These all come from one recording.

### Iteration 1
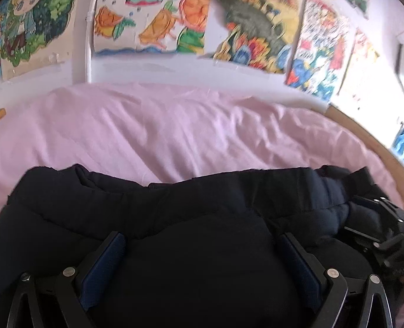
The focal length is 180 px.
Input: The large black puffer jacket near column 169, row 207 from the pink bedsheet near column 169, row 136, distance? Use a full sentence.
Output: The vector from the large black puffer jacket near column 169, row 207 to the pink bedsheet near column 169, row 136 has a length of 139 millimetres.
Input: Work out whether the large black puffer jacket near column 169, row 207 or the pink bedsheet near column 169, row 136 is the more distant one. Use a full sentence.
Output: Of the two, the large black puffer jacket near column 169, row 207 and the pink bedsheet near column 169, row 136, the farther is the pink bedsheet.

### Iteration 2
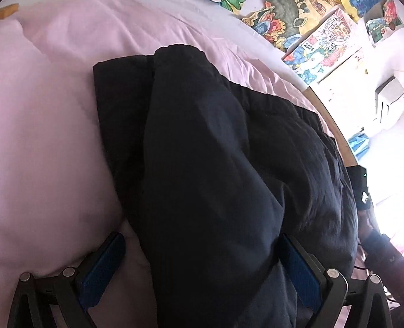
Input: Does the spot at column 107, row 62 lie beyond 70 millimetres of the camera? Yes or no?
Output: Yes
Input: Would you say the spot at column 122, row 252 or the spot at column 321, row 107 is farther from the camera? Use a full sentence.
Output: Between the spot at column 122, row 252 and the spot at column 321, row 107, the object deeper in the scene is the spot at column 321, row 107.
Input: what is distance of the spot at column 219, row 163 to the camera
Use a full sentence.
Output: The distance between the camera and the spot at column 219, row 163 comes out to 88 millimetres.
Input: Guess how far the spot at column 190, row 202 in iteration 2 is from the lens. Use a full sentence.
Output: The distance between the lens and the spot at column 190, row 202 in iteration 2 is 82 millimetres.
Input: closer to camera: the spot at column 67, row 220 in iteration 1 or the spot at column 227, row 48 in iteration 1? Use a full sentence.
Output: Between the spot at column 67, row 220 in iteration 1 and the spot at column 227, row 48 in iteration 1, the one that comes first in depth is the spot at column 67, row 220 in iteration 1.
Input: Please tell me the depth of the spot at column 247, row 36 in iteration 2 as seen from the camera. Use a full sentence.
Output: The depth at the spot at column 247, row 36 in iteration 2 is 459 millimetres.
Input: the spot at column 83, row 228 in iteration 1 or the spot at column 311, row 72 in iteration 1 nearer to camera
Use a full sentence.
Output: Measured from the camera, the closer of the spot at column 83, row 228 in iteration 1 and the spot at column 311, row 72 in iteration 1 is the spot at column 83, row 228 in iteration 1.
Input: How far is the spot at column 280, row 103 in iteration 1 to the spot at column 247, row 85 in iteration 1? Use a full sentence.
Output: The distance of the spot at column 280, row 103 in iteration 1 from the spot at column 247, row 85 in iteration 1 is about 144 millimetres.
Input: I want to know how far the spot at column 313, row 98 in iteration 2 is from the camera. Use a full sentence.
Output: From the lens, the spot at column 313, row 98 in iteration 2 is about 655 millimetres away.
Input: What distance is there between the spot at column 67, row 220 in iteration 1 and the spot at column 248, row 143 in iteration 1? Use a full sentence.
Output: The spot at column 248, row 143 in iteration 1 lies at a distance from the spot at column 67, row 220 in iteration 1 of about 285 millimetres.
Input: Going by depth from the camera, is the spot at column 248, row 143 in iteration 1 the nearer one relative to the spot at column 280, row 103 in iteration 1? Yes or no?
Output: Yes
